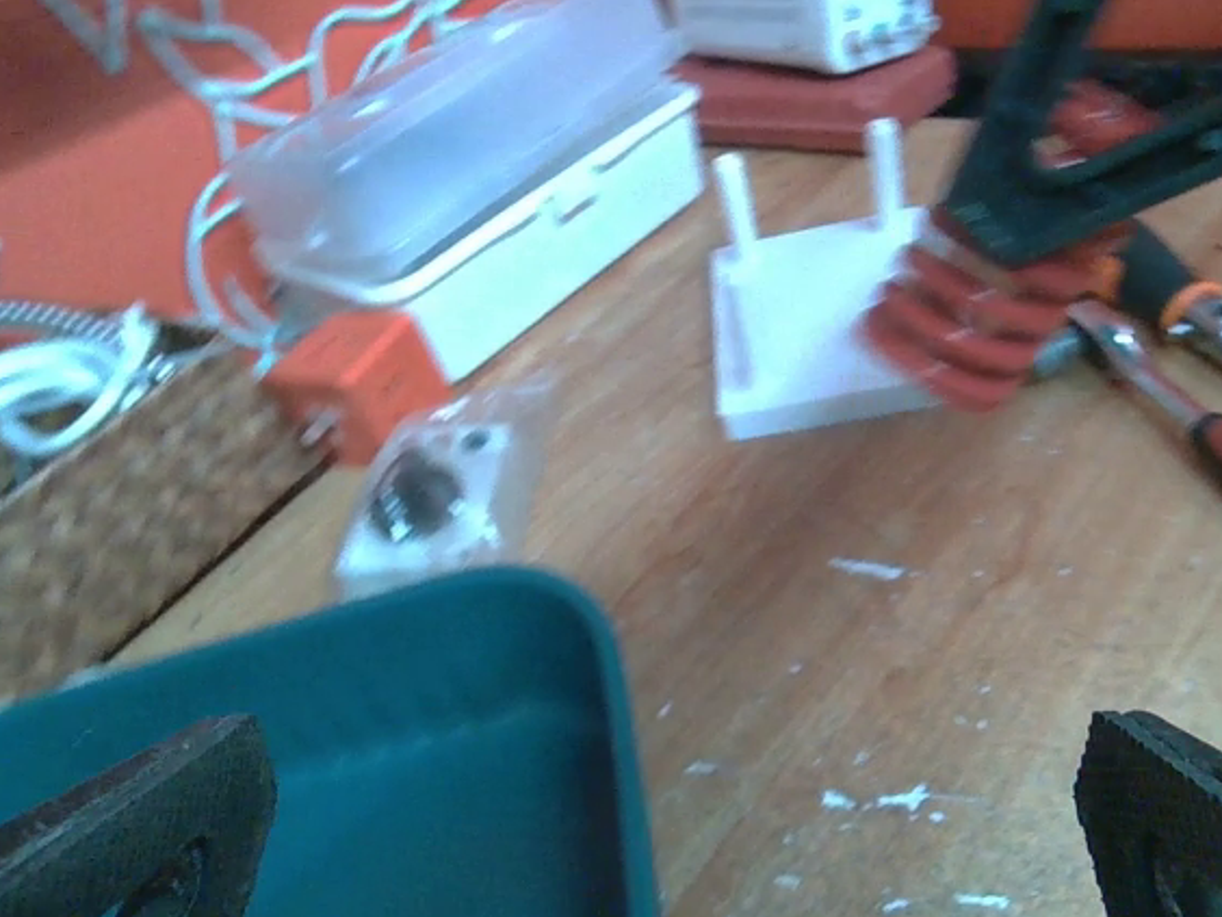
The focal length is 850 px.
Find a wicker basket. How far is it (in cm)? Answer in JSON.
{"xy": [72, 564], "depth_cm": 34.8}
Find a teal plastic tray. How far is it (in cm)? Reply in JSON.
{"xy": [447, 718], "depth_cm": 29.5}
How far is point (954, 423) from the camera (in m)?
0.36
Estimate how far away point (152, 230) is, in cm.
51.2
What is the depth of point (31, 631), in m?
0.34
